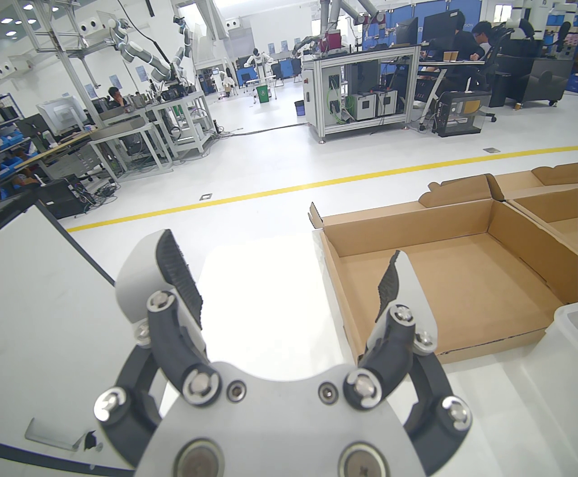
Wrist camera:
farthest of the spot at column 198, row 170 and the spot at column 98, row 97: the spot at column 98, row 97
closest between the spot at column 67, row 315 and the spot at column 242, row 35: the spot at column 67, row 315
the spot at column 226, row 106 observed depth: 5.43 m
